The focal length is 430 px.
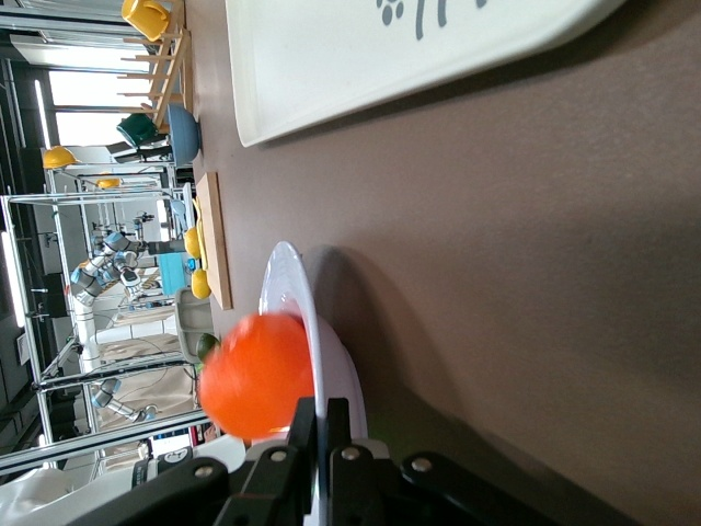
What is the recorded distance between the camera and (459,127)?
0.413 feet

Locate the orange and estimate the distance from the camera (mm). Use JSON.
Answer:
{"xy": [256, 372], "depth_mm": 201}

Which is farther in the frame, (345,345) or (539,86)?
(345,345)

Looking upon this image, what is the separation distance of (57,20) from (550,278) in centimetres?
142.2

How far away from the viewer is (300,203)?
286 millimetres

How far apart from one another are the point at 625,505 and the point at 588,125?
0.267 feet

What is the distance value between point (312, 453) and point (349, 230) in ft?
0.36

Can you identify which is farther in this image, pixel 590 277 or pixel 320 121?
pixel 320 121

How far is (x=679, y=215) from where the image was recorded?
7.4 centimetres

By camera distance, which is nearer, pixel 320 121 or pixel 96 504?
pixel 320 121

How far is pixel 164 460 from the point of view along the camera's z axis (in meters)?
0.69

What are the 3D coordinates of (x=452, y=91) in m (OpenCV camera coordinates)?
(0.030, -0.052, 0.127)

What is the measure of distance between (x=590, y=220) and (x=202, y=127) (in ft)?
2.90

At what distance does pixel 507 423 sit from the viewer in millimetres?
122

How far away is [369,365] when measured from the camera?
8.24 inches

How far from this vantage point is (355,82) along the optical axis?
0.18m

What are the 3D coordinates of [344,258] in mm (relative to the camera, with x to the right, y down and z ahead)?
(-5, -4, 223)

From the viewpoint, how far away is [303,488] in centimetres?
12.3
